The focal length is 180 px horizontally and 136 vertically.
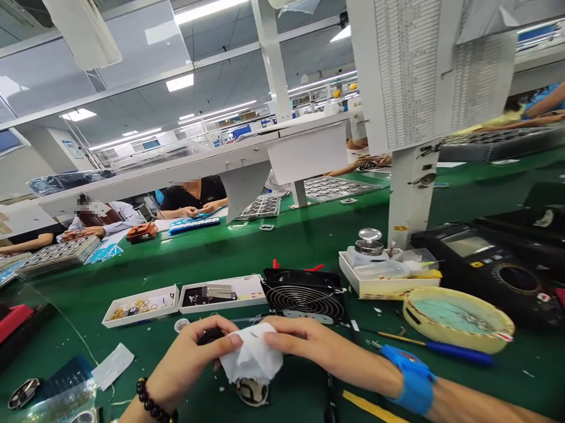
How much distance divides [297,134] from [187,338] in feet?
1.472

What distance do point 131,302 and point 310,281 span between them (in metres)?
0.435

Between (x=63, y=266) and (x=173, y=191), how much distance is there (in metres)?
0.777

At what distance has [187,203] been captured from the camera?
3.480ft

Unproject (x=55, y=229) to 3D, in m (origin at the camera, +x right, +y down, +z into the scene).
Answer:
(-1.673, 0.188, 0.867)

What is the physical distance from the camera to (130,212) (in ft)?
3.315

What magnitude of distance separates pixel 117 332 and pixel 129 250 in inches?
28.93

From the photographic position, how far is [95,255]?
2.084ft

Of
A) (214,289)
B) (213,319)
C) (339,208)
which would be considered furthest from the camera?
(339,208)

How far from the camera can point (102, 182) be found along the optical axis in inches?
9.33

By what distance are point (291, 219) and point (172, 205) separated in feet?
2.343

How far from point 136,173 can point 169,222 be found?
0.765m

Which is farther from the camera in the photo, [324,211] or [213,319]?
[324,211]

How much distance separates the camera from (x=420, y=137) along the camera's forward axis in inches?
15.50

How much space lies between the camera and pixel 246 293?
0.432 metres

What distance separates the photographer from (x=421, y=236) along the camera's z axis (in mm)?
433

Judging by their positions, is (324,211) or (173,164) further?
(324,211)

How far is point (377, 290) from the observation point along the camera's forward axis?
0.414m

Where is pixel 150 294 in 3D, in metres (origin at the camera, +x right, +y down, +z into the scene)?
(-0.315, 0.285, 0.380)

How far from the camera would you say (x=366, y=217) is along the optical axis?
91.6 centimetres

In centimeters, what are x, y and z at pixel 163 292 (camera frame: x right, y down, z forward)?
(-28.3, 27.7, 39.0)

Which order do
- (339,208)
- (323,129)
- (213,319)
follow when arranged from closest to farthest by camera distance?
(213,319) → (323,129) → (339,208)
